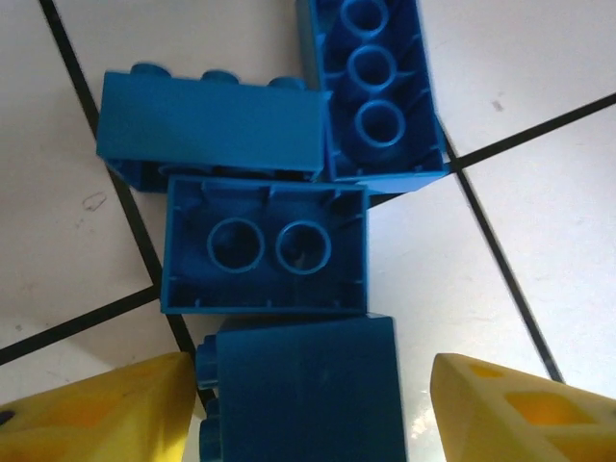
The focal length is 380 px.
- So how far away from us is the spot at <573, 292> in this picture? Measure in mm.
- 127 mm.
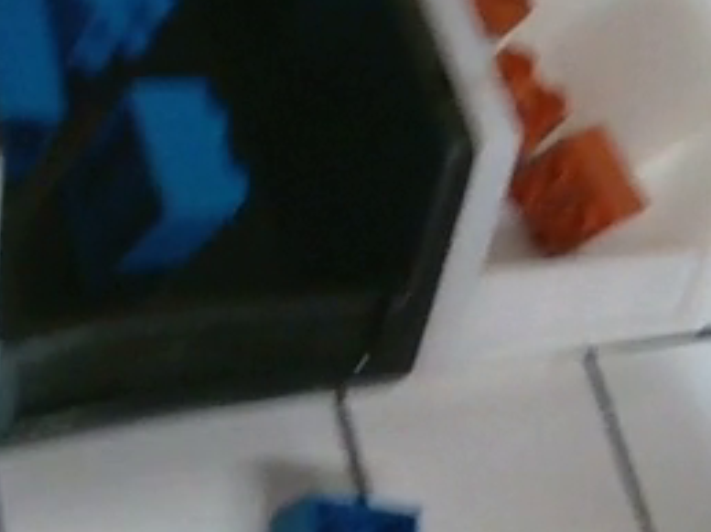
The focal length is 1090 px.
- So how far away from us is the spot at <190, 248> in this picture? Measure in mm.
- 262 mm.
